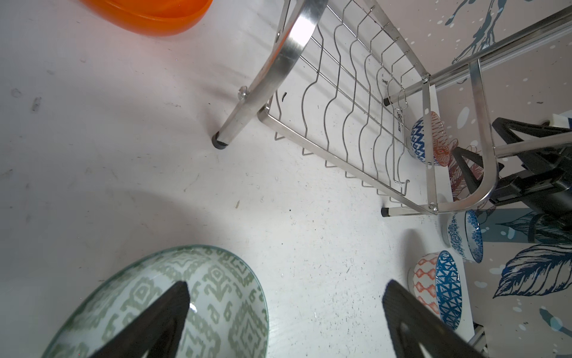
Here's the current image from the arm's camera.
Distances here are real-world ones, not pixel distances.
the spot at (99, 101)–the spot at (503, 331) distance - 37 inches
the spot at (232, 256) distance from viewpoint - 6 inches
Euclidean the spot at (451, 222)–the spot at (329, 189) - 15 inches
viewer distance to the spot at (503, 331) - 21 inches
